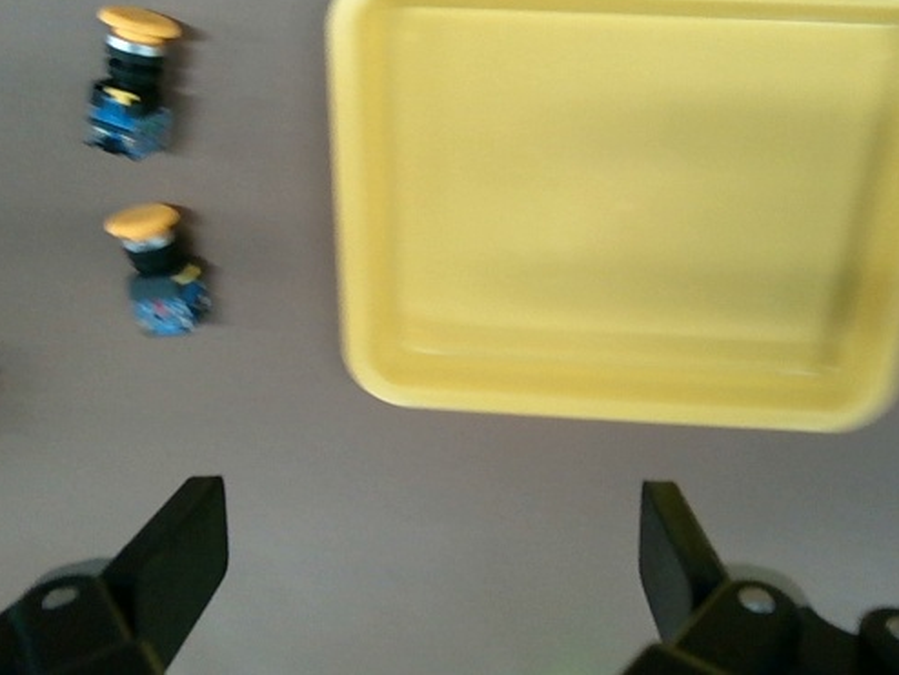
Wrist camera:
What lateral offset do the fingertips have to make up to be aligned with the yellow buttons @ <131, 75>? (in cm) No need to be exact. 18 left
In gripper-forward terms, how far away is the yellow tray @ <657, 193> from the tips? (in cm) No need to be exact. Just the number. 26
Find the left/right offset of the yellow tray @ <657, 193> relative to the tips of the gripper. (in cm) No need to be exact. 11 right
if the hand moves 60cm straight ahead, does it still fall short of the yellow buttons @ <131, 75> Nope.
